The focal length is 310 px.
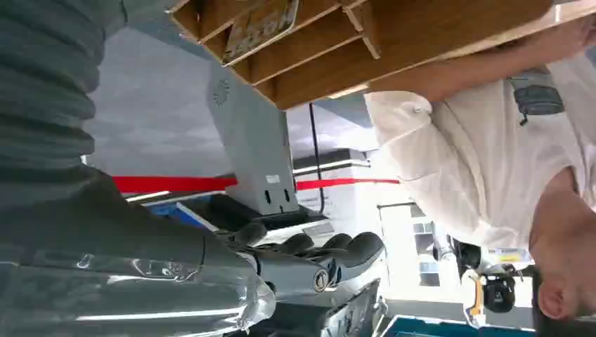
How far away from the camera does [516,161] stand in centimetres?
52.5

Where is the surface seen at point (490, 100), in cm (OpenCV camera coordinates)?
(34.1, -12.4, 53.6)

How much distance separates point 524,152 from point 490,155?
0.07m

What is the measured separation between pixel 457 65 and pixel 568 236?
338 millimetres

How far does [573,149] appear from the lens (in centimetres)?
53.7

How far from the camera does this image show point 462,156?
0.53 meters

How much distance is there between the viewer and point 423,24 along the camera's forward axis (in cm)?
19.7

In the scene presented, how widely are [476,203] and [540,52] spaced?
26.3 centimetres

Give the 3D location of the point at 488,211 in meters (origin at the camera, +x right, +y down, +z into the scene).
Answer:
(0.326, 0.070, 0.517)

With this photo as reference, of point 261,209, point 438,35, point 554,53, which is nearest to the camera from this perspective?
point 438,35

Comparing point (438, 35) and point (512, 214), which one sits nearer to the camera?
point (438, 35)

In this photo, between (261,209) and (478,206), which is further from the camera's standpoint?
(261,209)

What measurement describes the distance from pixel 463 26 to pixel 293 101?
13.1 cm

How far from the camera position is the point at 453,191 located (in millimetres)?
520

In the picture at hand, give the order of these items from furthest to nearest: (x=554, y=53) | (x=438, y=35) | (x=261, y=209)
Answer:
(x=261, y=209) → (x=554, y=53) → (x=438, y=35)

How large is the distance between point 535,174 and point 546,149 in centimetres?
5.1

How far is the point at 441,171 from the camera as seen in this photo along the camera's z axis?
517 millimetres

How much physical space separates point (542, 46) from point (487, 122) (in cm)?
13.6

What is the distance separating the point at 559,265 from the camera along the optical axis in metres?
0.49

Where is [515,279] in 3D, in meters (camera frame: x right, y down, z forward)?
(1.219, 0.615, 1.691)

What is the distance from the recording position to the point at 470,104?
1.776 feet

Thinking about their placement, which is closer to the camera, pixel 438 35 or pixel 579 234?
pixel 438 35

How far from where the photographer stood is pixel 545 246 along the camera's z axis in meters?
0.51
